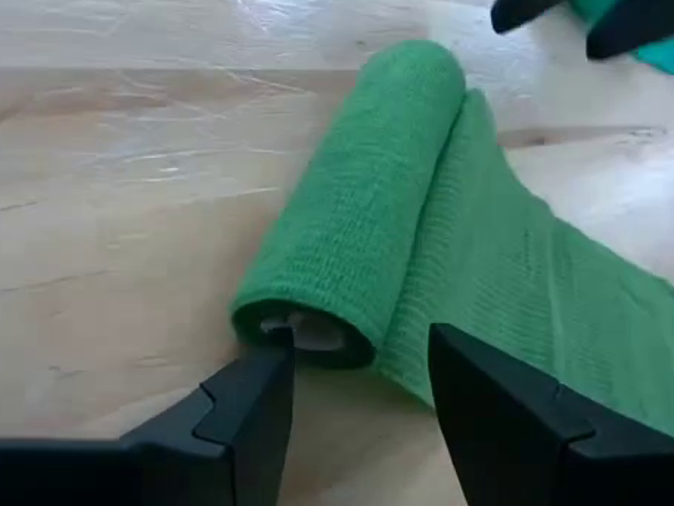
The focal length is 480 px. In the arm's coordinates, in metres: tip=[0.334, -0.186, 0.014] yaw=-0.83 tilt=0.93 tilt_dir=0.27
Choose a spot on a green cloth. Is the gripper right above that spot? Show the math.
Green cloth: pixel (415, 242)
Spot straight below the gripper: (355, 345)
Offset right in the picture: about 0.022 m
Offset up in the picture: about 0.033 m
Picture right, in the arm's axes = (cos(yaw), sin(yaw)) = (cos(-0.83), sin(-0.83)) = (0.675, -0.738)
Picture up, in the arm's axes = (-sin(yaw), cos(yaw)) = (0.738, 0.675)
Move = offset right * picture right + offset up * picture up = 0.022 * (0.675, -0.738) + 0.033 * (0.738, 0.675) = (0.039, 0.006) m
Target = tip + move = (0.334, -0.186) + (0.039, 0.006) = (0.373, -0.180) m
Distance to move = sqrt(0.039^2 + 0.006^2) = 0.039 m
Lined up (within 0.02 m)? 0.039 >= 0.02, so no
